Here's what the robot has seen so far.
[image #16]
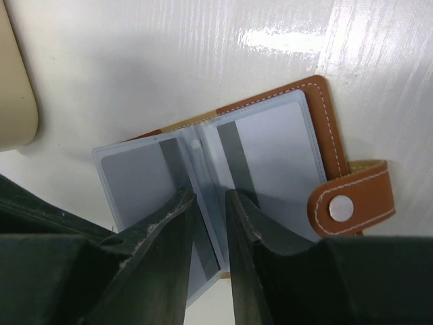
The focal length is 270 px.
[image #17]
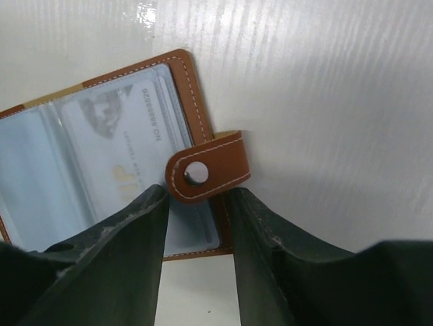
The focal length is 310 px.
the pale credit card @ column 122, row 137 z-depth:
15.8 cm
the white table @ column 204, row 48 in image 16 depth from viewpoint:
14.8 cm
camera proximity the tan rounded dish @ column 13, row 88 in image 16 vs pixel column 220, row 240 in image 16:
pixel column 220, row 240 in image 16
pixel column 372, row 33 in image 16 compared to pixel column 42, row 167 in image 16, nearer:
pixel column 372, row 33 in image 16
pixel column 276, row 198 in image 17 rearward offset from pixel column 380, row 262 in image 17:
11.5 cm
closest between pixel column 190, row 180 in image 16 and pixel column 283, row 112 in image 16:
pixel column 283, row 112 in image 16
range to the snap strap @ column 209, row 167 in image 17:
13.7 cm
